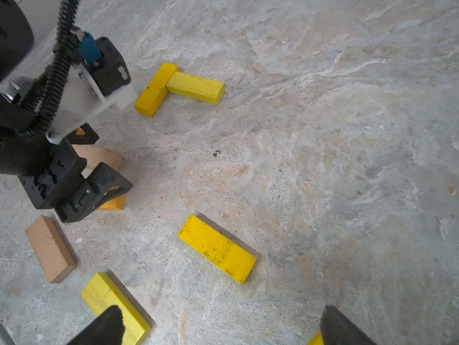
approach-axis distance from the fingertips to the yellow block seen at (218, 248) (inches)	4.9
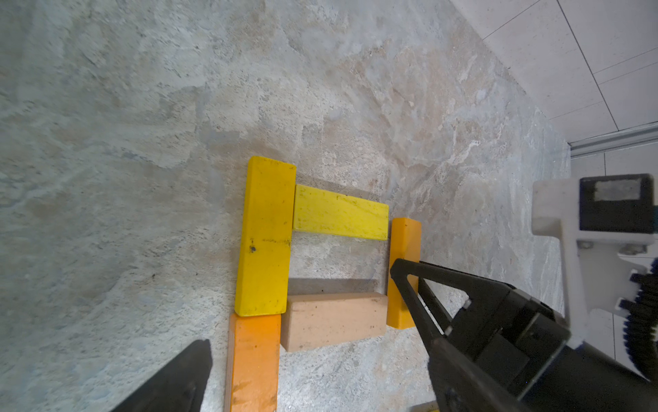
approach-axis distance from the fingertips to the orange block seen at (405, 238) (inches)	4.3
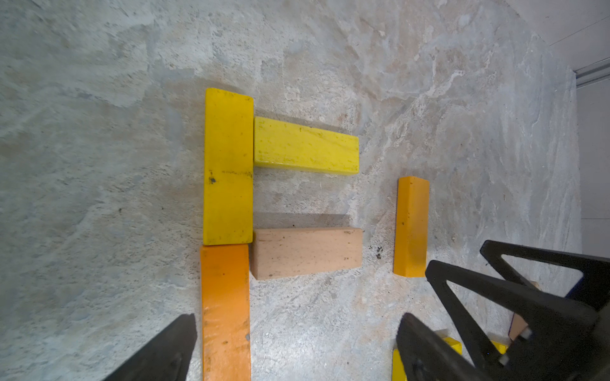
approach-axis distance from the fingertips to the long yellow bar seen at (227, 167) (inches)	2.4
